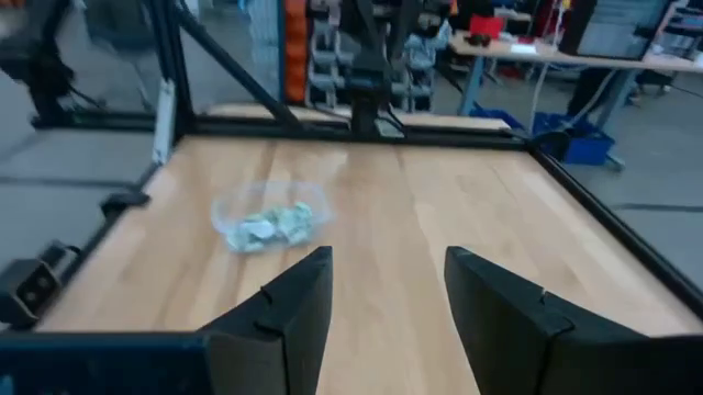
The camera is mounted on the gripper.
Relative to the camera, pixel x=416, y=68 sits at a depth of 2.18 meters.
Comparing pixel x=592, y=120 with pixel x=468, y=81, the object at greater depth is pixel x=592, y=120.
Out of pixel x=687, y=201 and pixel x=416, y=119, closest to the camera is pixel x=416, y=119.
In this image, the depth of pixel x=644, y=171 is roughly 2.53 meters.
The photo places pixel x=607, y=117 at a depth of 2.70 meters.
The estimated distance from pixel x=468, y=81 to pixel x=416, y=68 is 0.49 meters.
